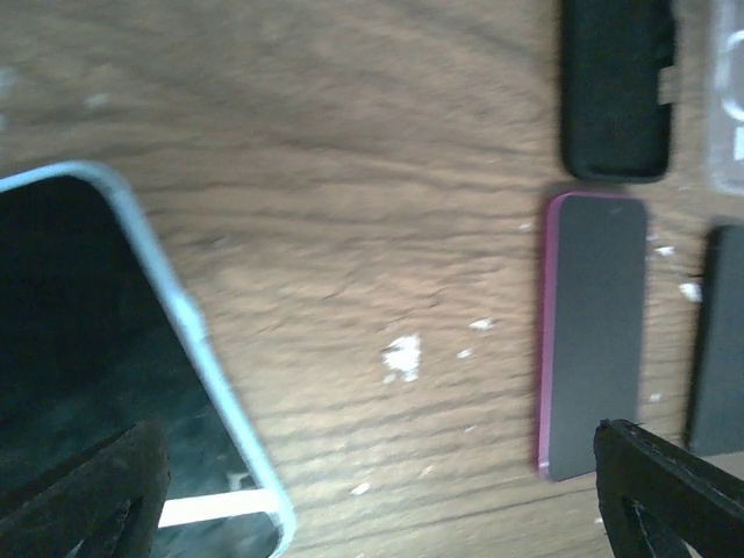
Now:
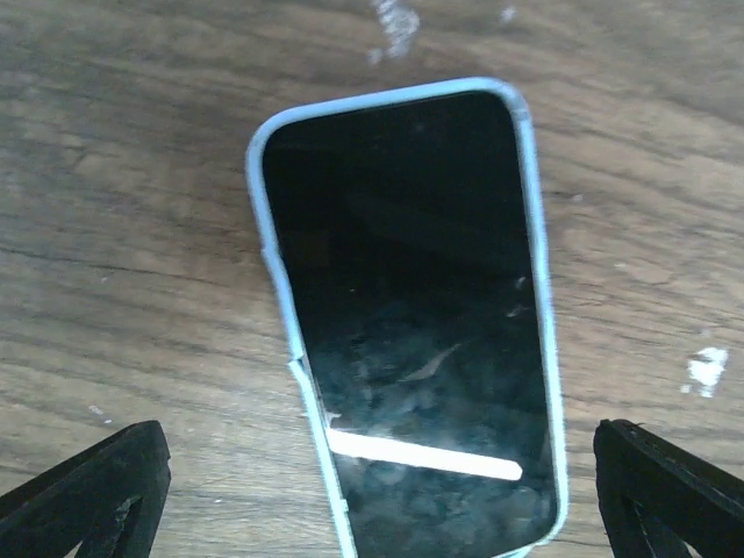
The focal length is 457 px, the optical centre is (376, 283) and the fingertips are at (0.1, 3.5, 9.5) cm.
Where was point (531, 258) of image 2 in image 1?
[164, 308]
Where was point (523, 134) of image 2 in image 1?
[122, 203]
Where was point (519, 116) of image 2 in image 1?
[111, 190]
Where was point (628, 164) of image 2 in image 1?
[263, 203]
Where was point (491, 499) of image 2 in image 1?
[203, 532]
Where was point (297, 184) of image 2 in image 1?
out of view
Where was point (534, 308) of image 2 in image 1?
[182, 351]
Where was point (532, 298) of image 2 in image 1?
[177, 342]
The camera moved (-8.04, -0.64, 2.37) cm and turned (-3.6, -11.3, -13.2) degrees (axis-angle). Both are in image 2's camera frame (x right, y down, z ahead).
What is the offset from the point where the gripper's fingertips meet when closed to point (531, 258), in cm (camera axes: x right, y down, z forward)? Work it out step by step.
Same point in image 1: (164, 308)
Lens distortion: small
Without the rotation = (164, 308) rotated by (3.6, 11.3, 13.2) degrees = (268, 243)
Parallax in x = 268 - 531 = -263 px
Pixels from centre = 268 - 376 = -108 px
Depth = (focal length × move right - pixels from centre × move ahead) / parallax = (457 × (-8.04) - (-108) × 2.37) / (-263) = (-3674.28 - (-255.96)) / (-263) = -3418.32 / (-263) = 13.0 cm
Right of the camera = (x - centre x) × depth / focal length = (531 - 376) × 13.0 / 457 = 4.4 cm
Down from the camera = (y - centre y) × depth / focal length = (258 - 283) × 13.0 / 457 = -0.7 cm
Offset = (right, down, depth) - fingertips = (4.4, -0.7, 13.0) - (0.1, 3.5, 9.5) = (4.3, -4.2, 3.5) cm
Between the fingers? no
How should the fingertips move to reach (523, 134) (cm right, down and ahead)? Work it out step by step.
Same point in image 1: (122, 203)
Lens distortion: small
Without the rotation = (122, 203) rotated by (3.6, 11.3, 13.2) degrees = (252, 138)
Parallax in x = 252 - 523 = -271 px
Pixels from centre = 252 - 376 = -124 px
Depth = (focal length × move right - pixels from centre × move ahead) / parallax = (457 × (-8.04) - (-124) × 2.37) / (-271) = (-3674.28 - (-293.88)) / (-271) = -3380.4 / (-271) = 12.5 cm
Right of the camera = (x - centre x) × depth / focal length = (523 - 376) × 12.5 / 457 = 4.0 cm
Down from the camera = (y - centre y) × depth / focal length = (134 - 283) × 12.5 / 457 = -4.1 cm
Offset = (right, down, depth) - fingertips = (4.0, -4.1, 12.5) - (0.1, 3.5, 9.5) = (3.9, -7.6, 3.0) cm
Between the fingers? no
